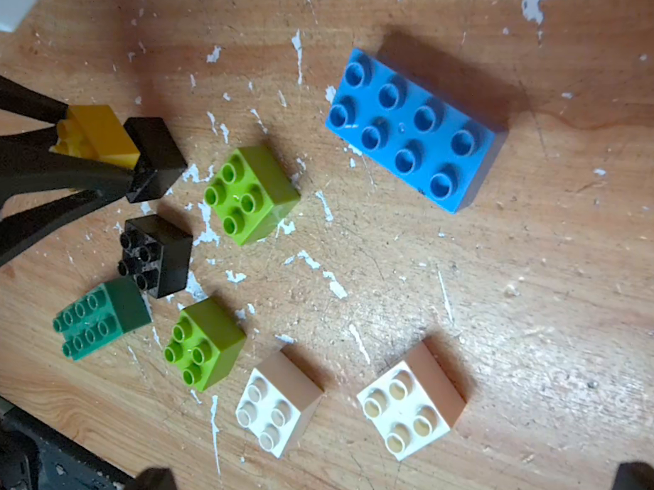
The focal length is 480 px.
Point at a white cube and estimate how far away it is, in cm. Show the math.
Position in the image: (411, 402)
Endpoints: (376, 427), (447, 378)
Span in the image = sqrt((447 - 376)^2 + (427 - 378)^2) = 86 px
Real span ≈ 3.6 cm
Distance = focal length * real span / span in the image = 480 * 3.6 / 86 = 20.1 cm
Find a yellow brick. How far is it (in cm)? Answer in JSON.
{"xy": [93, 135], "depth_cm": 23.5}
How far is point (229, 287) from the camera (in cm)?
26.2
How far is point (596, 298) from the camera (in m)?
0.17
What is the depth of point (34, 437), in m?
0.40
